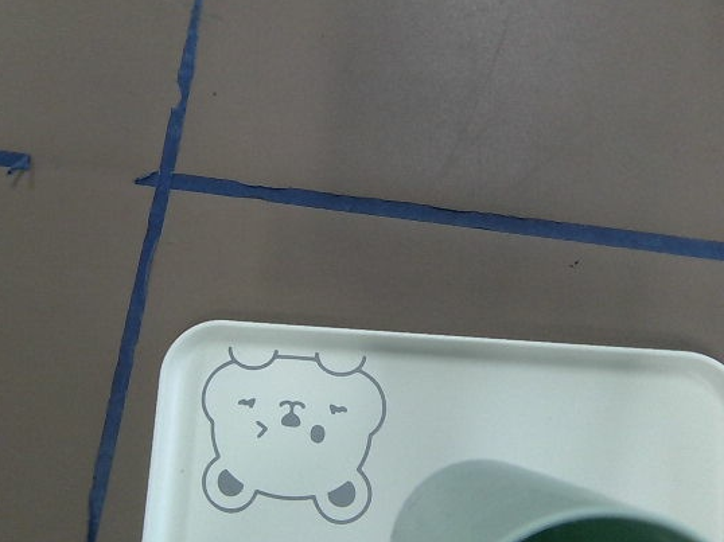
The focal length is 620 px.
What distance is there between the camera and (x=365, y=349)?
345mm

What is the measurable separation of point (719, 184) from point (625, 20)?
108mm

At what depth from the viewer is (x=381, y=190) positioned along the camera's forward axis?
1.182 feet

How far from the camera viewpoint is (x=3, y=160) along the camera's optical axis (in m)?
0.38

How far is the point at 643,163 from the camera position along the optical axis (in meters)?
0.35

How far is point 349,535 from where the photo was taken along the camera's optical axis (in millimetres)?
331

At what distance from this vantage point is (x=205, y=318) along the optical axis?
0.36 meters

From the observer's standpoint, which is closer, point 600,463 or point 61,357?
point 600,463

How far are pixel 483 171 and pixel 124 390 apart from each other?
0.24 meters

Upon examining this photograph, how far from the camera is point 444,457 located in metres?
0.33

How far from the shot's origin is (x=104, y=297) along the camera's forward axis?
1.187ft

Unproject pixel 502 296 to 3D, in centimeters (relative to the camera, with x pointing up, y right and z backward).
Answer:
(-1.4, 7.7, -34.6)

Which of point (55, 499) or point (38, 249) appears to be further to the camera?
point (38, 249)

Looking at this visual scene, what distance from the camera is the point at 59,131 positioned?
0.38 meters

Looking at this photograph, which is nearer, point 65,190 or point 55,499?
point 55,499

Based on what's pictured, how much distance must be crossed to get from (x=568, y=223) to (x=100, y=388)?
28.2 centimetres

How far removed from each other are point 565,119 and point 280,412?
0.757 feet

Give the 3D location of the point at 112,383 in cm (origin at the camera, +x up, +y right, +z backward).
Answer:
(-6.5, -14.4, -35.3)

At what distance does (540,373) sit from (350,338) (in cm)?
10.4

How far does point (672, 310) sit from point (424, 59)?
0.20 meters

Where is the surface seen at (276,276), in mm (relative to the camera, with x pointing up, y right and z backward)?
(-3, -49, -357)
